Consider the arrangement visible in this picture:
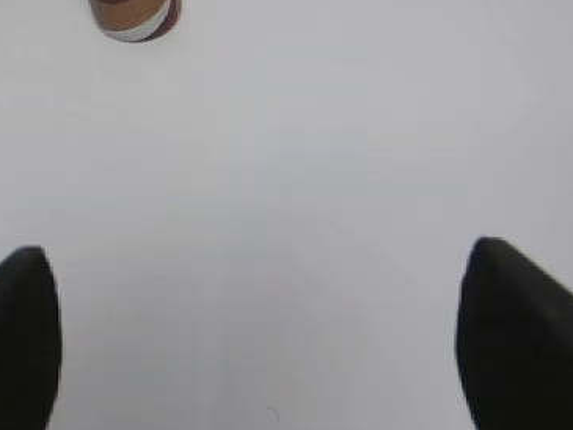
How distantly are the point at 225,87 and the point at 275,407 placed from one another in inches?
7.40

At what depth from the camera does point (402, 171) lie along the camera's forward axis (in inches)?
16.35

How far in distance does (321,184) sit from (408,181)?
0.047 metres

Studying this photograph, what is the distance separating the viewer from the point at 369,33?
46.8 cm

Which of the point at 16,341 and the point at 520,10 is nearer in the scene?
the point at 16,341

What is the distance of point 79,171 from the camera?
41.5cm

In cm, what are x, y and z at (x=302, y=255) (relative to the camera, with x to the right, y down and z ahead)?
(0.8, 2.0, 39.0)

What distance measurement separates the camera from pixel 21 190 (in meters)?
0.410

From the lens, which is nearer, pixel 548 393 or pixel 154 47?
pixel 548 393

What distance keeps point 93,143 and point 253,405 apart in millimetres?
171

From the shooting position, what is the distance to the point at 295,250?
1.283 feet

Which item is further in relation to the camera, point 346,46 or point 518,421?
point 346,46

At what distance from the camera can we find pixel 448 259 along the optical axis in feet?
1.276

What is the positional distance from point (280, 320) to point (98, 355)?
8.6cm

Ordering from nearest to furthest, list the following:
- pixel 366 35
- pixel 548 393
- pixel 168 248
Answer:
1. pixel 548 393
2. pixel 168 248
3. pixel 366 35

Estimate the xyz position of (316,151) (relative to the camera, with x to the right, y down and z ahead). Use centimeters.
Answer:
(1.6, -3.5, 42.3)

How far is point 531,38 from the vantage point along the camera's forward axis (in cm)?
46.6

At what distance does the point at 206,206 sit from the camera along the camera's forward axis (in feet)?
1.327

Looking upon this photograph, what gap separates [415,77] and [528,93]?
0.212 ft

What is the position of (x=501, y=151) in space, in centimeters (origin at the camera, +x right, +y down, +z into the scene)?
(11.7, -3.5, 42.3)

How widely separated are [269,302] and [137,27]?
18.7 centimetres

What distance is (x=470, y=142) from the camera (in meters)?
0.426

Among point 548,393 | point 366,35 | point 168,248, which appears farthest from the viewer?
point 366,35
